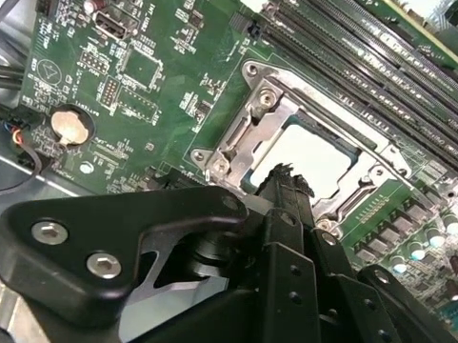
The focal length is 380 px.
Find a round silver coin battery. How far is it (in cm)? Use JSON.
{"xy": [71, 126], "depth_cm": 19.8}
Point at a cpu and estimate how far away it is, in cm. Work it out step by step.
Pixel: (323, 154)
Opposite edges: (267, 153), (346, 171)
Size in the image = sqrt((346 - 267)^2 + (171 - 153)^2) = 81 px
Actual size ≈ 4.2 cm
Depth = focal length * actual size / size in the image = 380 * 4.2 / 81 = 19.7 cm
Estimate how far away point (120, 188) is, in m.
0.228
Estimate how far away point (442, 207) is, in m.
0.211
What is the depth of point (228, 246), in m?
0.109
